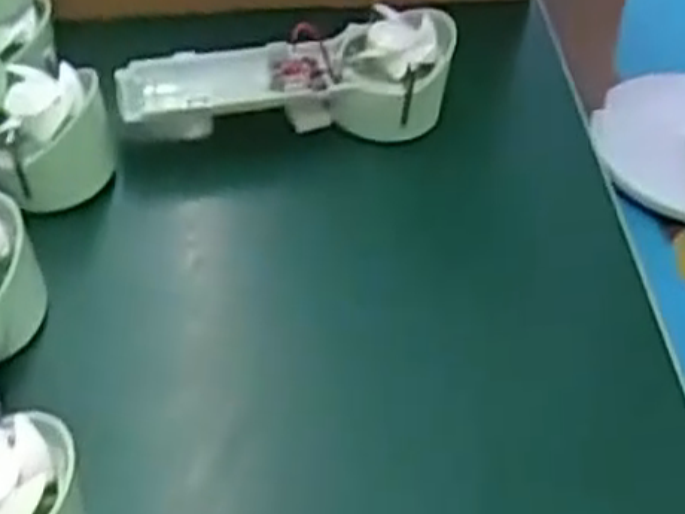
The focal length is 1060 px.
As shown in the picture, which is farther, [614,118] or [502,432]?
[614,118]

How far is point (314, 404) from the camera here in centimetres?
53.3

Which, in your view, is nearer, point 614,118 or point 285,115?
point 285,115

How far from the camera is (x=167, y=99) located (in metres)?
0.549

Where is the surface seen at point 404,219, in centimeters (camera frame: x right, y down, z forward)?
(3.3, -2.0, 56.5)

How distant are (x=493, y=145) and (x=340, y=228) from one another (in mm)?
99

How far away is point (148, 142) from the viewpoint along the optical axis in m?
0.565

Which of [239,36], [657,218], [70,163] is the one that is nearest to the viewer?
[70,163]

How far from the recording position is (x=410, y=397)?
1.771 ft

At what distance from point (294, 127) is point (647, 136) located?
52.94 inches

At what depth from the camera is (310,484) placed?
0.529m

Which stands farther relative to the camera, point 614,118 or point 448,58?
point 614,118

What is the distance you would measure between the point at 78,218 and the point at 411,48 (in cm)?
19.1

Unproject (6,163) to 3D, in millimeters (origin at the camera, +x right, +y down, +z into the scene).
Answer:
(-158, -44, 491)

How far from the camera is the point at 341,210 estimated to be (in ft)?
1.843

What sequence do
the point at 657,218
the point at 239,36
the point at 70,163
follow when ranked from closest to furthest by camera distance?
1. the point at 70,163
2. the point at 239,36
3. the point at 657,218

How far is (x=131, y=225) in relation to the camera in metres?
0.530

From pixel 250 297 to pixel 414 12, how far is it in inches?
7.16

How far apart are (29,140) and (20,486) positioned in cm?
18.8

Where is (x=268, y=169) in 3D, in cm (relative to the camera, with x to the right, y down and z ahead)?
(-4.0, -4.8, 57.1)

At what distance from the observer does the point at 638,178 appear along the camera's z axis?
1.800m

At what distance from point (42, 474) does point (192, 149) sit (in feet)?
0.799

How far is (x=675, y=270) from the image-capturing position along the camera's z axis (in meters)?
1.588
